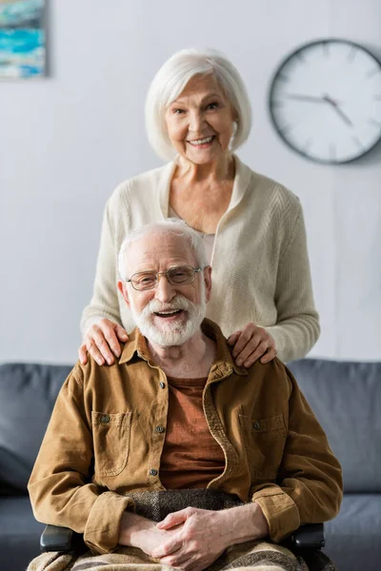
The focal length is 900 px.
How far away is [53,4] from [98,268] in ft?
7.13

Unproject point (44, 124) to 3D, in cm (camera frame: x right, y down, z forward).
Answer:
(-68, -75, 418)

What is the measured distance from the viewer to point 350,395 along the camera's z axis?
12.1ft

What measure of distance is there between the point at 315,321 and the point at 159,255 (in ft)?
1.80

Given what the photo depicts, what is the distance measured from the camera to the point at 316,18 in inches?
165

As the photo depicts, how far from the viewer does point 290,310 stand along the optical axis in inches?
94.6

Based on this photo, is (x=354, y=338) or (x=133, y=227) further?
(x=354, y=338)

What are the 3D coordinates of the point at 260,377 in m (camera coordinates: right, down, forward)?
(0.17, 0.22, 2.15)

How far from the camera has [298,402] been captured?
2174 mm

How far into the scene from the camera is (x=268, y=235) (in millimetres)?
2344

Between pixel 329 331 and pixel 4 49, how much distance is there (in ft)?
6.51

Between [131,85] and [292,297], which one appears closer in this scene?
[292,297]

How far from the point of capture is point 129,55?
4.20 m

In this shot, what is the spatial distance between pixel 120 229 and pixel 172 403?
1.72ft

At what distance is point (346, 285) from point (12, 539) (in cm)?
196

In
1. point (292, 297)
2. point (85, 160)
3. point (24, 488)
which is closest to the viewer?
point (292, 297)

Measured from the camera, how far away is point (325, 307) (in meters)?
4.23

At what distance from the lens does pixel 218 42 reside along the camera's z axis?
418 cm

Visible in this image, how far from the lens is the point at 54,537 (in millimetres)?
1918

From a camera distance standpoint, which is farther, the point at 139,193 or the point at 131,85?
the point at 131,85

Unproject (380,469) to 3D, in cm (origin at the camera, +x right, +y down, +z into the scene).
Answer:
(75, 73, 356)

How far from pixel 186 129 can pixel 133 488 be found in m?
0.90

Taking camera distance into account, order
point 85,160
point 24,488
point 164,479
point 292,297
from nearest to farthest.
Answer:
point 164,479, point 292,297, point 24,488, point 85,160
